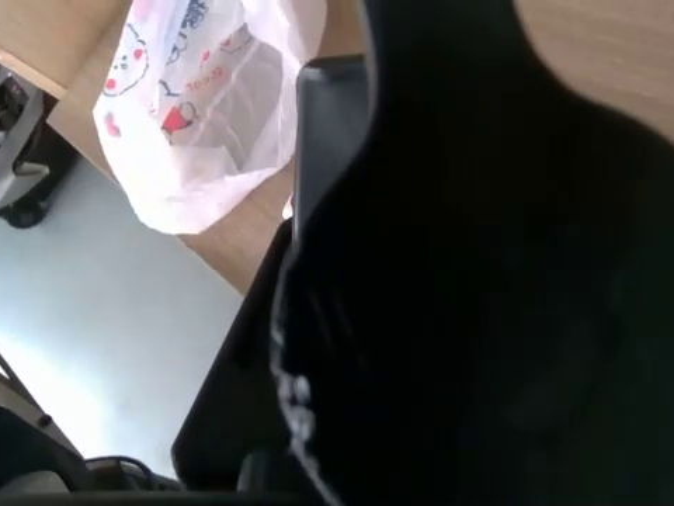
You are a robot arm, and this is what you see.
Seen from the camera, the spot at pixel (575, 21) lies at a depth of 43.1 cm.
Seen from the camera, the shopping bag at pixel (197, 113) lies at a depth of 60.6 cm.
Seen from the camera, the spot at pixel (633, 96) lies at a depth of 39.0 cm.
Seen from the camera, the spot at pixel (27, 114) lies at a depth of 175.9 cm.
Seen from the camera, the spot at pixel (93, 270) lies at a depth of 168.4 cm.
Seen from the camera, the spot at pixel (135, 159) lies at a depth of 49.9 cm.
